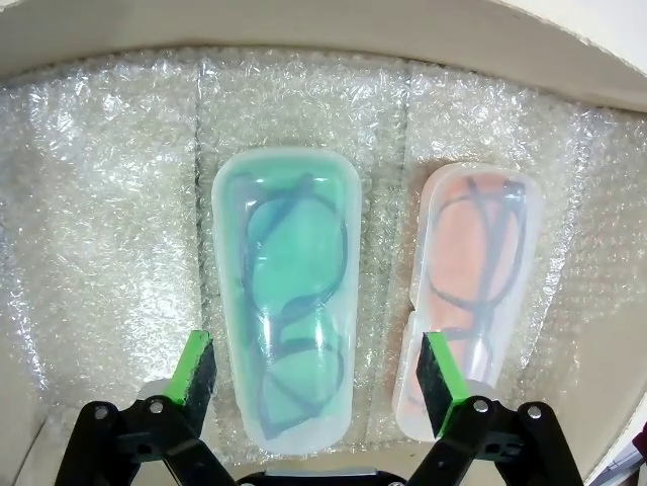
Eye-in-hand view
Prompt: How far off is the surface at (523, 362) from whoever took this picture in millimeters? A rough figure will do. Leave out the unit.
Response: 227

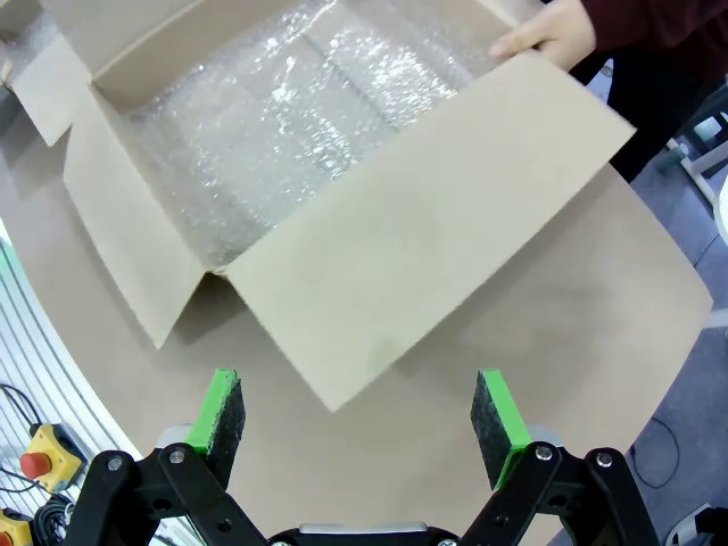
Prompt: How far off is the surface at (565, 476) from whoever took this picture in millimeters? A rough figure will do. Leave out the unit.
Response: 90

